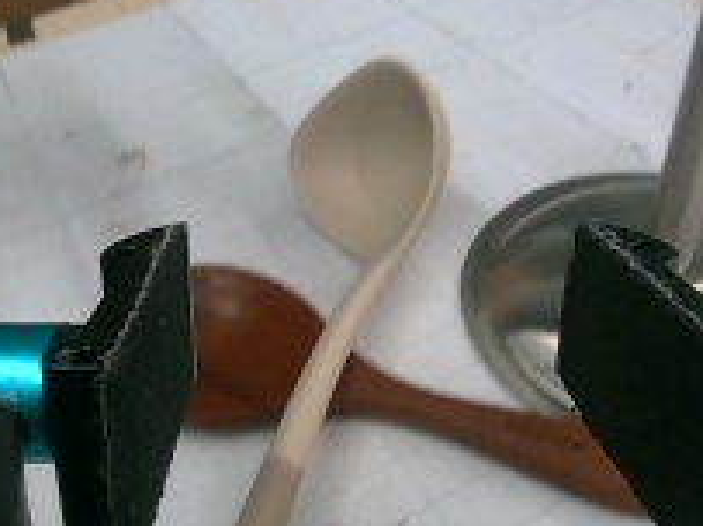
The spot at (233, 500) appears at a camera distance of 0.25 m.
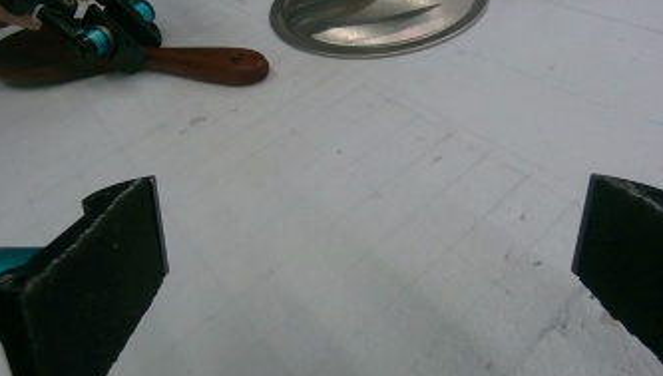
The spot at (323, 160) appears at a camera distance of 0.20 m.
